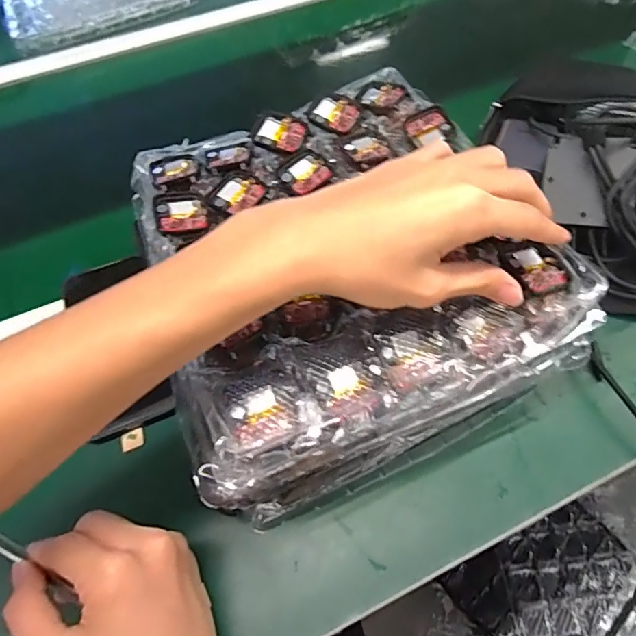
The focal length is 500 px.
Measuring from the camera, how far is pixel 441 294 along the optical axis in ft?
0.868

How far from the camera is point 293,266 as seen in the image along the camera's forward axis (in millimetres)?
237

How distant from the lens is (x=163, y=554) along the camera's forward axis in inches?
11.91

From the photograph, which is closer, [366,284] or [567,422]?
[366,284]

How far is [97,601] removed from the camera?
281 millimetres

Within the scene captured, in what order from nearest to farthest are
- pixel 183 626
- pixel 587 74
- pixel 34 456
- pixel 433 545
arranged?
pixel 34 456, pixel 183 626, pixel 433 545, pixel 587 74

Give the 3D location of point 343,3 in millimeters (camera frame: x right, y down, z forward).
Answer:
(49, -541, 803)

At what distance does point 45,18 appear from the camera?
70.2 cm

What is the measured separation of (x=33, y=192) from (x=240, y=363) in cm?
100.0

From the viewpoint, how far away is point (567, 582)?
0.838 m

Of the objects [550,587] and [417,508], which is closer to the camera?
[417,508]

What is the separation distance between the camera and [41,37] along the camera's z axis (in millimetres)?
708

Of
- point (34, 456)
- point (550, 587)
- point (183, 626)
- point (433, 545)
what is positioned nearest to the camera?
point (34, 456)

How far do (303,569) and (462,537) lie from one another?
0.111 m

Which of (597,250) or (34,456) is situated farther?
(597,250)

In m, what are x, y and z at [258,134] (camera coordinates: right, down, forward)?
(-0.046, -0.155, 0.408)

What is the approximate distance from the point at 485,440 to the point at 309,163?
0.257 meters

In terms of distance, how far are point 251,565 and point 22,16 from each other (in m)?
0.816

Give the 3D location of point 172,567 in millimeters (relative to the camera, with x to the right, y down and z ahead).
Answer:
(-79, 139, 304)

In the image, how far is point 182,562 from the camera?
314mm

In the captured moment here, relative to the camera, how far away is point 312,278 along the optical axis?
0.243 meters

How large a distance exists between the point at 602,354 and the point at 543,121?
0.238m

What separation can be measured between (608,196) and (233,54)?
2.349ft
